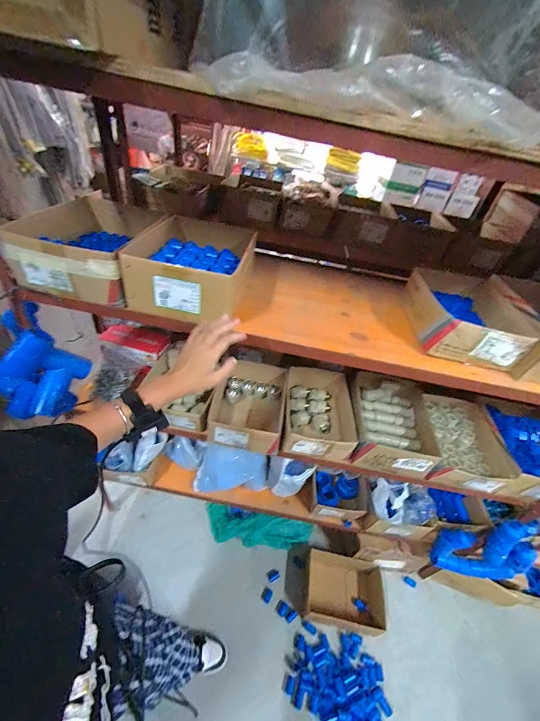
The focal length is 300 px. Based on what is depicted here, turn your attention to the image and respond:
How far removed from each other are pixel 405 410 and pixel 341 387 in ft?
0.724

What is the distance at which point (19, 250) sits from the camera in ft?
1.817

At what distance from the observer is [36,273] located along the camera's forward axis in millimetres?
578

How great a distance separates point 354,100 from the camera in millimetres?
359

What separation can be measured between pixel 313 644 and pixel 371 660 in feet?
0.714

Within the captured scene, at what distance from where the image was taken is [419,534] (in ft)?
3.563

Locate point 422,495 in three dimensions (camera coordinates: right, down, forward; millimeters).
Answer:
(544, 480, 1060)

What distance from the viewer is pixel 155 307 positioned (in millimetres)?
605

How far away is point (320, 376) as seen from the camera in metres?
1.034

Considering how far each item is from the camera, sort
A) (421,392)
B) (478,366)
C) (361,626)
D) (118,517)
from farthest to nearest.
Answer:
(118,517)
(361,626)
(421,392)
(478,366)

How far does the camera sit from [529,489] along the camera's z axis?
82.7cm

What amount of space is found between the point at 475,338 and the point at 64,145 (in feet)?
5.628

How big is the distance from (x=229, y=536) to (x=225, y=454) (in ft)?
1.608

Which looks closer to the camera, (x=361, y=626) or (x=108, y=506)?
(x=361, y=626)

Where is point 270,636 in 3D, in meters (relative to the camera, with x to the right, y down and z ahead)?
(0.001, 1.030, 1.110)

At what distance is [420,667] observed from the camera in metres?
1.106

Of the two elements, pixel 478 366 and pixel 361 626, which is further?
pixel 361 626

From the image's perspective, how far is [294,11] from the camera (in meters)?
0.380

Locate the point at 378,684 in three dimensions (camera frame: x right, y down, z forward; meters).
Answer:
(0.378, 1.123, 1.032)

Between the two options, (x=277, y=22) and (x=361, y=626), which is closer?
(x=277, y=22)

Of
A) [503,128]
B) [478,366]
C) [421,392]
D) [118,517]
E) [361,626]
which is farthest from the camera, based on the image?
[118,517]

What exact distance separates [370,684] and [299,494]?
649 millimetres

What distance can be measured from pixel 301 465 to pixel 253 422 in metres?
0.274
